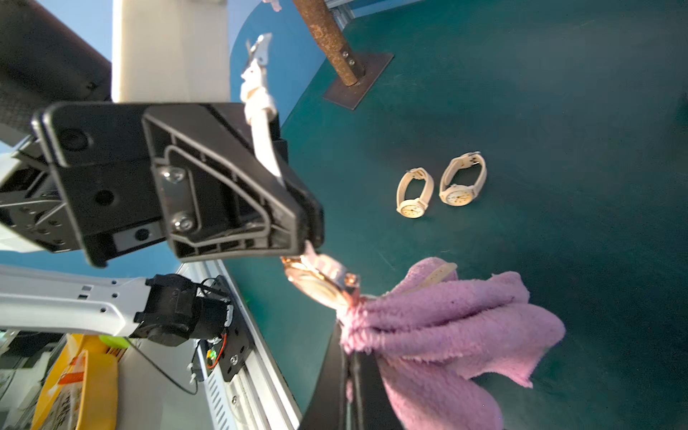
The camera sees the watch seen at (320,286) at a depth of 86 millimeters.
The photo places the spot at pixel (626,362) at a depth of 187 millimeters.
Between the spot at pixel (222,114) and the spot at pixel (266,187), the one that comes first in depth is the spot at pixel (266,187).
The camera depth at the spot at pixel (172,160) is 97 millimeters.
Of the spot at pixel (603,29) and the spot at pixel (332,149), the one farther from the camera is the spot at pixel (332,149).
